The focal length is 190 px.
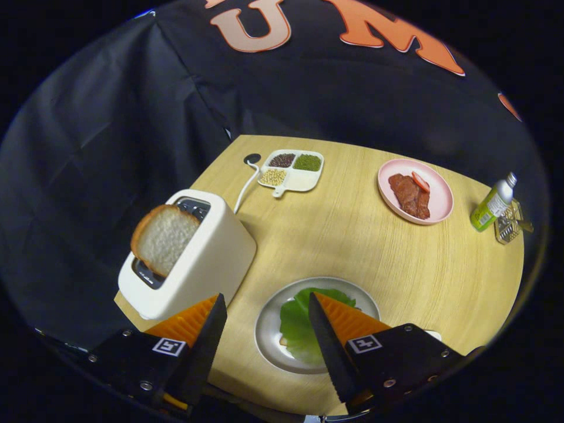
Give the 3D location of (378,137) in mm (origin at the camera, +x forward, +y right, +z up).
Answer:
(546, 328, 287)

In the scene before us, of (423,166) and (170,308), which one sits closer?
(170,308)

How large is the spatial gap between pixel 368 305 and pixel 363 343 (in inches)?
8.96

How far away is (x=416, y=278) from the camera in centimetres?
26.9

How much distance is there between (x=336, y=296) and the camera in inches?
10.51

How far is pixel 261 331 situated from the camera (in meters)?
0.24

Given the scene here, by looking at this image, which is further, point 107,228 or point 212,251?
point 107,228

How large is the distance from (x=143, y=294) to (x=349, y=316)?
0.23 m

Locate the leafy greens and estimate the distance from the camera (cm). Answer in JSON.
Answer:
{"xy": [298, 325], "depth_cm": 23.8}

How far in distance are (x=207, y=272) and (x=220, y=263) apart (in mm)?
29

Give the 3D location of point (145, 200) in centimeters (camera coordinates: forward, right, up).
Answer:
(73.9, -63.2, 6.9)

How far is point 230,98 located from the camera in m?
0.73

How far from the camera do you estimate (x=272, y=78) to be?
1.770 feet

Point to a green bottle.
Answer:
(492, 205)

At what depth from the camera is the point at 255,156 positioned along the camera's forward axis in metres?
0.59

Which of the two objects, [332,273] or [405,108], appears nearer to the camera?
[332,273]

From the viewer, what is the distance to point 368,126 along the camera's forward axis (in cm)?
53.6

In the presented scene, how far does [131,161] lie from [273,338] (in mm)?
899

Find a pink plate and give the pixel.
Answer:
[438, 202]

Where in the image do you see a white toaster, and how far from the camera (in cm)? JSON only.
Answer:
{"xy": [197, 258], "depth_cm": 20.1}

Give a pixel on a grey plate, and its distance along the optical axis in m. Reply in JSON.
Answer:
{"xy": [268, 334], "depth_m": 0.246}

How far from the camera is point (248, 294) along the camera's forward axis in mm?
310
